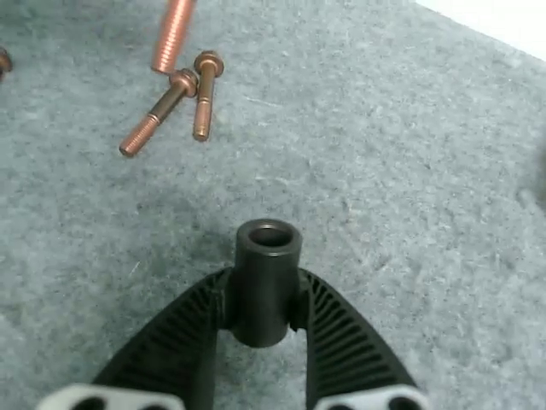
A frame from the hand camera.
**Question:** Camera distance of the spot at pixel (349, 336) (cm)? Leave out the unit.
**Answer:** 9.5

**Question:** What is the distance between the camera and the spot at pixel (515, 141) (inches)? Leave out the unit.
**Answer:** 11.6

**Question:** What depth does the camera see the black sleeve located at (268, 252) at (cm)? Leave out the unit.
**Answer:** 10.8

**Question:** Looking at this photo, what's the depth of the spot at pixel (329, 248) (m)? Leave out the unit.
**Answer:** 0.211

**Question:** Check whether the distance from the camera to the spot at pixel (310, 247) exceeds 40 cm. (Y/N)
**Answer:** N.

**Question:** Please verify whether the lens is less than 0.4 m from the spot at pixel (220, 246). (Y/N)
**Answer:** Y.

